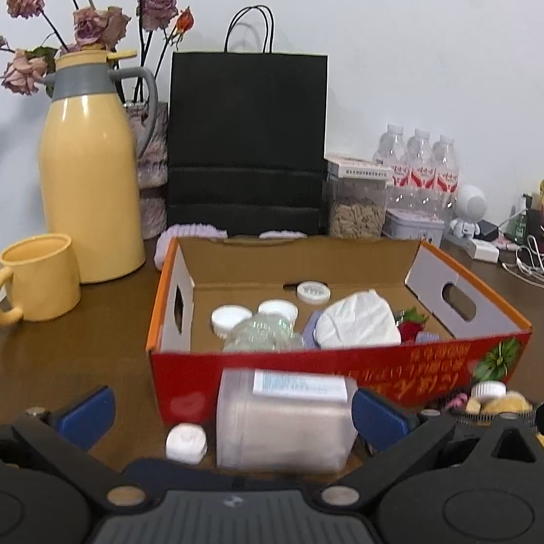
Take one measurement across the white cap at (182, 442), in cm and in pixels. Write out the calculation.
Physical size: about 2.8 cm
Endpoints: (165, 440), (207, 446)
Apparent size = sqrt((207 - 165)^2 + (446 - 440)^2) = 42 px
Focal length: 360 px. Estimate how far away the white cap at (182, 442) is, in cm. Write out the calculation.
Distance from the camera = focal length * physical size / apparent size = 360 * 2.8 / 42 = 24.0 cm
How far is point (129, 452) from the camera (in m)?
0.234
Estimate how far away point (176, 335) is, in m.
0.290
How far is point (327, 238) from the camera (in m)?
0.425
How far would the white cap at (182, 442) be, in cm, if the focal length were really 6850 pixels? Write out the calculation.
Distance from the camera = focal length * physical size / apparent size = 6850 * 2.8 / 42 = 456.7 cm
